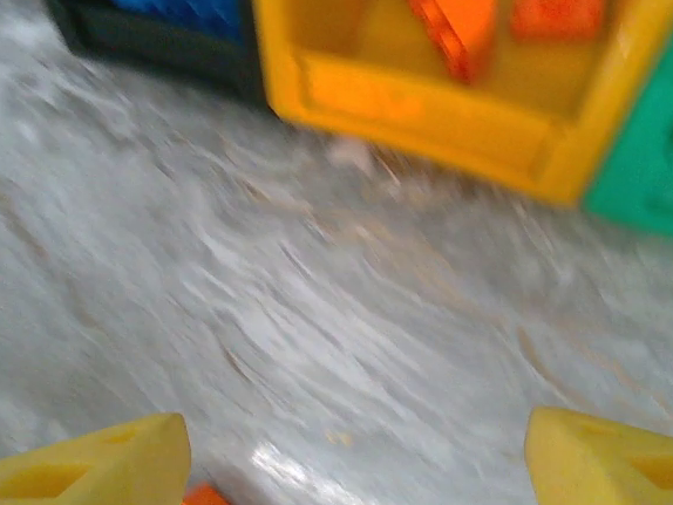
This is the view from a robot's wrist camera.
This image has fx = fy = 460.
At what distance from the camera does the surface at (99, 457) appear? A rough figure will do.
The depth of the surface at (99, 457) is 7 cm.

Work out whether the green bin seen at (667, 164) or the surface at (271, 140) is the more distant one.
Comparing the green bin seen at (667, 164) with the surface at (271, 140), the object at greater depth is the surface at (271, 140).

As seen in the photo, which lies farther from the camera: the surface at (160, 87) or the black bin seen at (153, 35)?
In terms of distance to the camera, between the surface at (160, 87) and the black bin seen at (153, 35) the larger belongs to the surface at (160, 87).

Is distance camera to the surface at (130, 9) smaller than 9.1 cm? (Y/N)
N

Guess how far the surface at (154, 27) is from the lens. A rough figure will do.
The surface at (154, 27) lies at roughly 20 cm from the camera.

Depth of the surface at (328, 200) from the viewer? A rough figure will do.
The z-distance from the camera to the surface at (328, 200) is 21 cm.

